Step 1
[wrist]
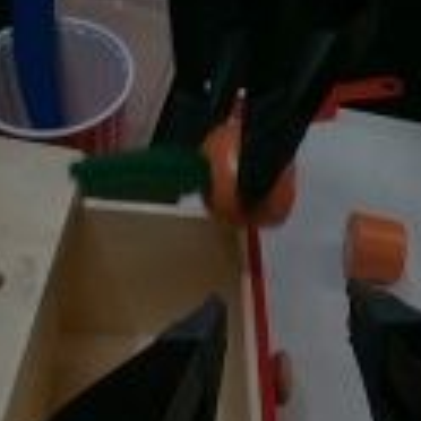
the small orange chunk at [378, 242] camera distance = 32.3 centimetres
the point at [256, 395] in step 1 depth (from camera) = 21.2 centimetres
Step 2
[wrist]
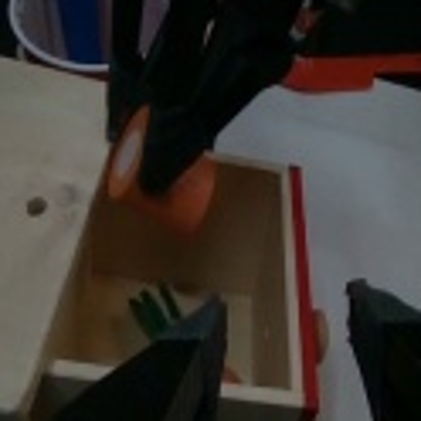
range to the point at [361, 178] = 36.8 centimetres
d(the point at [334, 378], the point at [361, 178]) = 12.6 centimetres
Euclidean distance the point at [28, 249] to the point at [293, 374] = 10.7 centimetres
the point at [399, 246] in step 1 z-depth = 32.3 centimetres
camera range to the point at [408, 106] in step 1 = 45.1 centimetres
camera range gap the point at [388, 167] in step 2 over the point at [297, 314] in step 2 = 16.1 centimetres
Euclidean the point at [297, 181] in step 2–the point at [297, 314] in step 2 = 5.6 centimetres
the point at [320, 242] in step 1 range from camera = 35.9 centimetres
